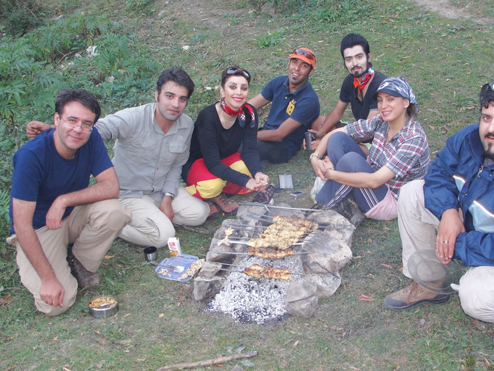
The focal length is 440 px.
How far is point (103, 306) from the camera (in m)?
3.529
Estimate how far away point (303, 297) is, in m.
3.445
